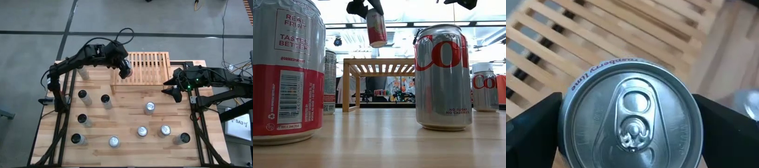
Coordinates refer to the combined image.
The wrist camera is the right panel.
gripper tip distance to the can lid seen at (630, 122):
24mm.
